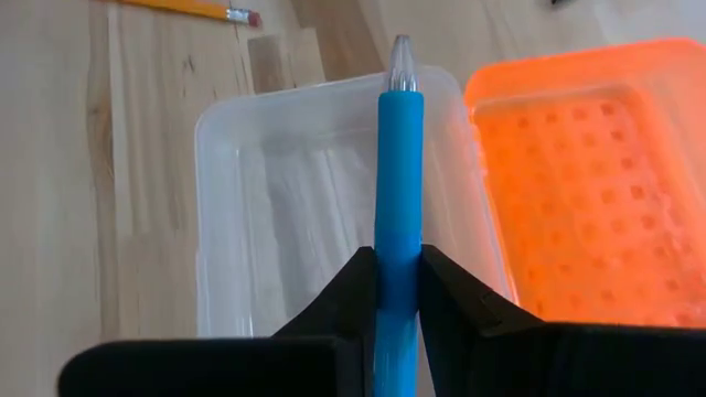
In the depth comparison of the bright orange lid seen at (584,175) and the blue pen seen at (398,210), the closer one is the blue pen.
